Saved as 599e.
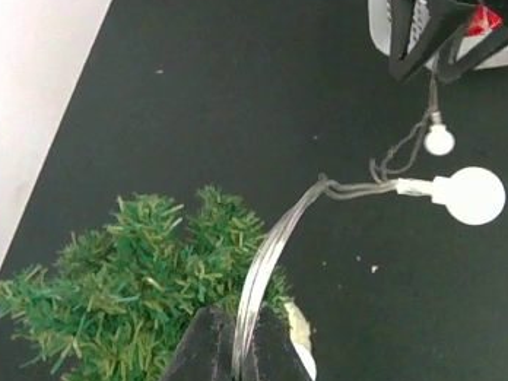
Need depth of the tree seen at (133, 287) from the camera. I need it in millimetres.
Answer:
359
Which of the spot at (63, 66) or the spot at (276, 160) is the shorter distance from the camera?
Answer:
spot at (276, 160)
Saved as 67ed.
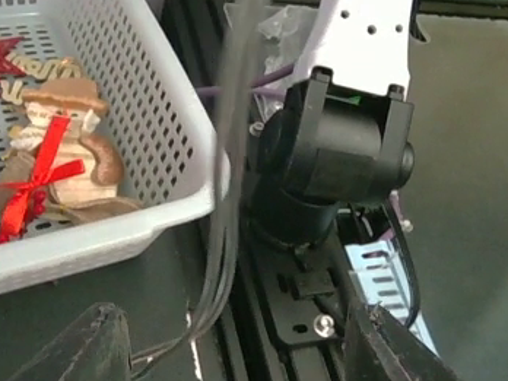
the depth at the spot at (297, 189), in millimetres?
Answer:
348
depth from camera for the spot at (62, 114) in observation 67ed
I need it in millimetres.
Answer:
434
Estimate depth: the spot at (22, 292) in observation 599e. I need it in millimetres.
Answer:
325
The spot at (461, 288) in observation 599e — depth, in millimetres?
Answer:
509
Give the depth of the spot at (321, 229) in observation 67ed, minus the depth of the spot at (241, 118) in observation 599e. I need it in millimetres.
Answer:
-247
